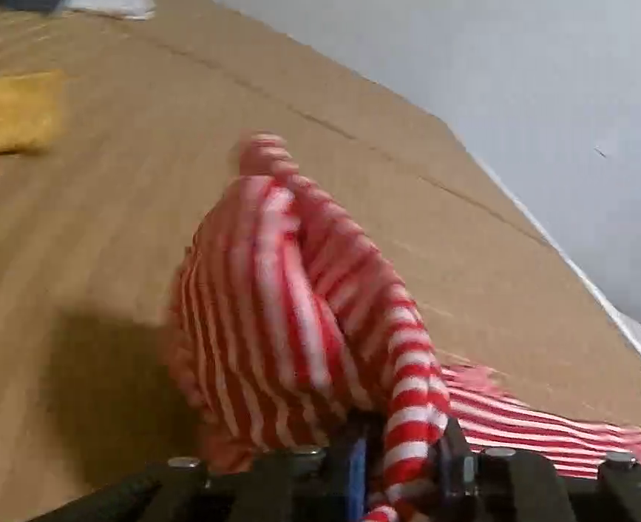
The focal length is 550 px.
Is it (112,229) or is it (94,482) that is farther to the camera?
(112,229)

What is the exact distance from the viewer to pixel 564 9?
5.416 ft

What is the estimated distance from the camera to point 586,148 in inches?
75.21

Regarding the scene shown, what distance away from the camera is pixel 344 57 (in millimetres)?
1721

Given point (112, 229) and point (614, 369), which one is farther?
point (614, 369)

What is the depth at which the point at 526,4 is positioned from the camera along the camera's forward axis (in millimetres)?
1645

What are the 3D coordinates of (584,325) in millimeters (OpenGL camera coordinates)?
(365, -86, -708)

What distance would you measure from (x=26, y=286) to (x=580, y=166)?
6.783 feet

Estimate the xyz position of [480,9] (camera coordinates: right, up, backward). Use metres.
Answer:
(0.496, 0.844, -1.655)

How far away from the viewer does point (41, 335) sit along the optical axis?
9.70 inches

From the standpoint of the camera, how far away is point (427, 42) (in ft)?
5.61

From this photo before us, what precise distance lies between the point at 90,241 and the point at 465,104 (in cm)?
170.2

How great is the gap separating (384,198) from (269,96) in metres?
0.29

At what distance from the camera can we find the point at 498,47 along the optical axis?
1719mm

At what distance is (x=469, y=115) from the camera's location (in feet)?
6.02

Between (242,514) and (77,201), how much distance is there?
1.056ft

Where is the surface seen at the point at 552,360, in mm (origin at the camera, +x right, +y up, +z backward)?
(241, -102, -538)

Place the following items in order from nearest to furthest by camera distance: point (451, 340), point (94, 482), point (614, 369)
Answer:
point (94, 482)
point (451, 340)
point (614, 369)

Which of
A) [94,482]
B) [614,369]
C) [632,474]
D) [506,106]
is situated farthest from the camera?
[506,106]

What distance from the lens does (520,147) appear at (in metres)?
1.90

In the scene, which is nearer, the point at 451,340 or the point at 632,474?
the point at 632,474

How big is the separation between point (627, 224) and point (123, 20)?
2.05 meters

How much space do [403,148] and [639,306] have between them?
1875 millimetres
